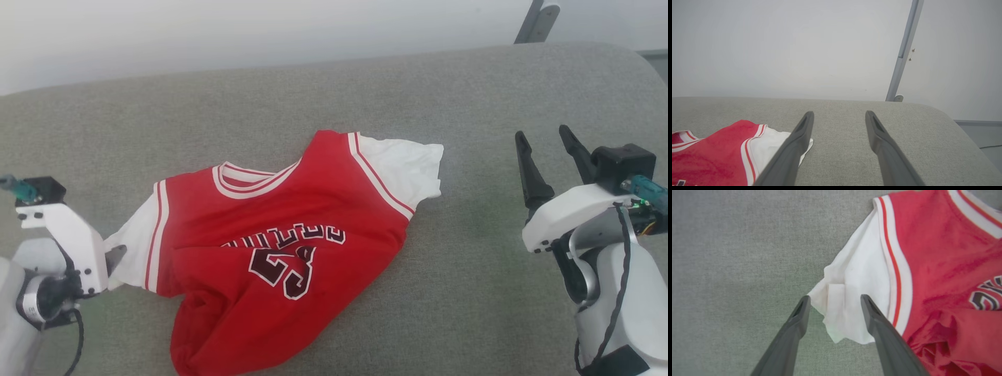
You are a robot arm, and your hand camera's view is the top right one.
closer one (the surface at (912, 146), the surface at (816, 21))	the surface at (912, 146)
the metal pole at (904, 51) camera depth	55.8 centimetres
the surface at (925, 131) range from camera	32.2 centimetres
